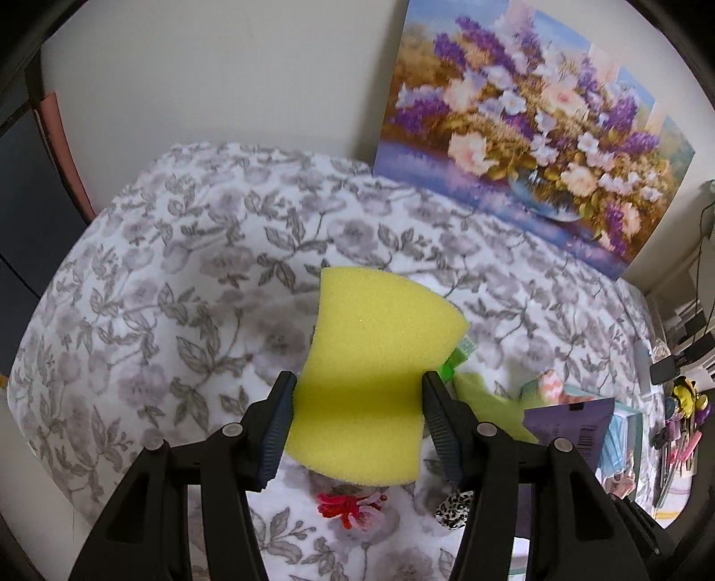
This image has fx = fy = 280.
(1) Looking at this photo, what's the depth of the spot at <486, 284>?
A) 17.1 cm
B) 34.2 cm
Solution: B)
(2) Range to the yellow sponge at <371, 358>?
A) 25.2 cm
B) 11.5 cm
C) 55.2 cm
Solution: B)
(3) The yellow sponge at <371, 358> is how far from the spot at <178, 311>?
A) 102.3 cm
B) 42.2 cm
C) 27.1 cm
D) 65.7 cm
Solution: C)
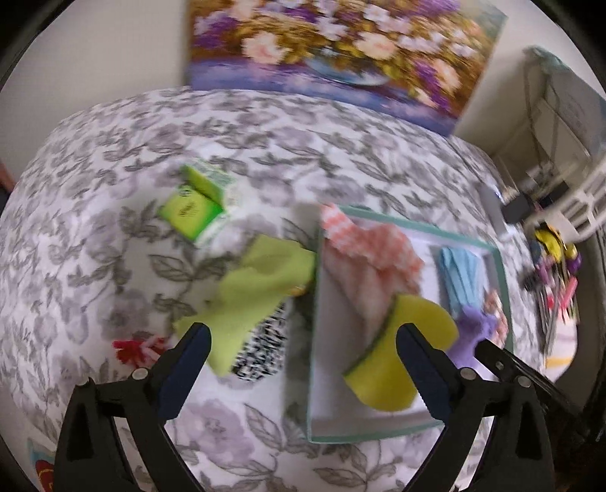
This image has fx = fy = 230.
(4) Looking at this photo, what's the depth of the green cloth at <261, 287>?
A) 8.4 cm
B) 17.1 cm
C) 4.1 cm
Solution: B)
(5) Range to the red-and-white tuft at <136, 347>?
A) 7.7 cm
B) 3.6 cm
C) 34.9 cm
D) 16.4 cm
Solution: D)
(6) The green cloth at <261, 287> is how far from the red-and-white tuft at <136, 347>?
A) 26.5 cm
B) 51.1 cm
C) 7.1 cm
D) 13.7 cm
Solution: D)
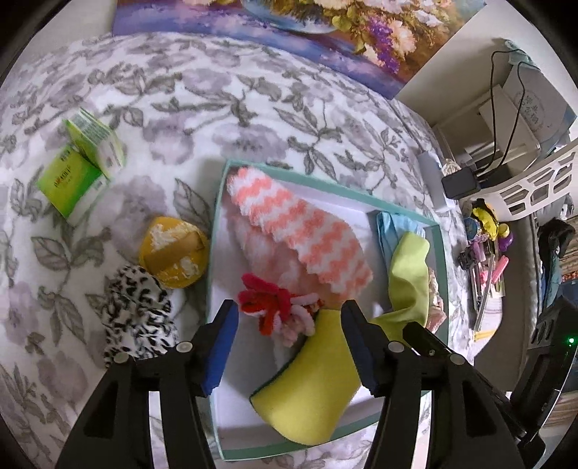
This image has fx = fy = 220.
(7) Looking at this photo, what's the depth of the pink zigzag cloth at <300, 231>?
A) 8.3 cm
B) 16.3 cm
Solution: B)
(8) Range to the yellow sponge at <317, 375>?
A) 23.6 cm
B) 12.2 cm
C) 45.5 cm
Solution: B)
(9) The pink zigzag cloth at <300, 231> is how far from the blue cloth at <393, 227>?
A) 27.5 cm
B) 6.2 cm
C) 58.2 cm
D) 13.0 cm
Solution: D)
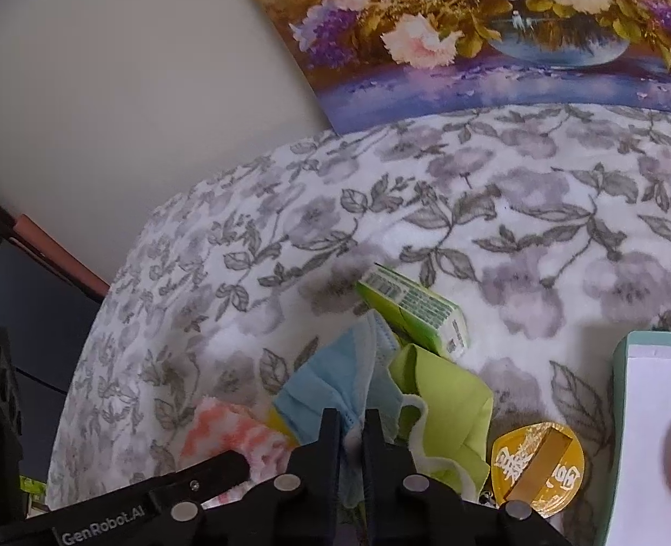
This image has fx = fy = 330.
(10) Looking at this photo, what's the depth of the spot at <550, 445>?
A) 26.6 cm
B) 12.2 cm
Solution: B)
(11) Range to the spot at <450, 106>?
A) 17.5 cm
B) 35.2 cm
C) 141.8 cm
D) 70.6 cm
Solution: B)
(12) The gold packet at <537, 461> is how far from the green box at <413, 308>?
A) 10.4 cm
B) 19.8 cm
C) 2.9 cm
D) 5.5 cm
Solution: A)
